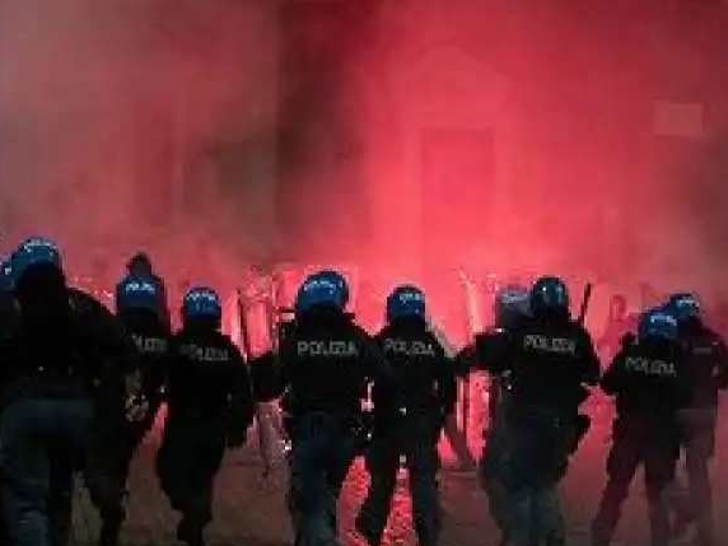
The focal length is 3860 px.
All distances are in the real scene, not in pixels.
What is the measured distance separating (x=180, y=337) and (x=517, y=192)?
21.2m

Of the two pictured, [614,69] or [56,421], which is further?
[614,69]

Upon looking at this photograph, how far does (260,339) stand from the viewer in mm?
28281

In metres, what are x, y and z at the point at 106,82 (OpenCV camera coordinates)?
(-1.58, -1.17, 23.64)

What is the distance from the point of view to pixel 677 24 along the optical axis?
38728 millimetres

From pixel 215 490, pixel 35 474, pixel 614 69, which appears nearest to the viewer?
pixel 35 474

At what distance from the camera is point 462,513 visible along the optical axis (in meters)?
22.6

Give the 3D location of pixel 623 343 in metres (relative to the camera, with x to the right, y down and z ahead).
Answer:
(1.30, 0.35, 19.35)

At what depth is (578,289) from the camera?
36.8m

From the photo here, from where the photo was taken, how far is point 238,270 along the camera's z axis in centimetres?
3313

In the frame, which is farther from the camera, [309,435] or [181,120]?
[181,120]

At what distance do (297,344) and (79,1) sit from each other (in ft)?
18.7

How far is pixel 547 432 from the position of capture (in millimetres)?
18056

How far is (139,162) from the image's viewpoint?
28.8 meters

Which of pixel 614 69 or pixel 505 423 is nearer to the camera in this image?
pixel 505 423

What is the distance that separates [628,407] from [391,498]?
126cm

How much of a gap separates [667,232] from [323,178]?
356 centimetres

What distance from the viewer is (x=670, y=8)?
3864 centimetres

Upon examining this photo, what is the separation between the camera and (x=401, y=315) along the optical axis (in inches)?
729

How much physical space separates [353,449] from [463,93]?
76.4 ft

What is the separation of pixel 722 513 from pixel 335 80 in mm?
13983

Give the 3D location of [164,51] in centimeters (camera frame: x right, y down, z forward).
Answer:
(-133, -148, 2573)

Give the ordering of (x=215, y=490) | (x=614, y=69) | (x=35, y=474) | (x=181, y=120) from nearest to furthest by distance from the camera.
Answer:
(x=35, y=474) → (x=215, y=490) → (x=181, y=120) → (x=614, y=69)
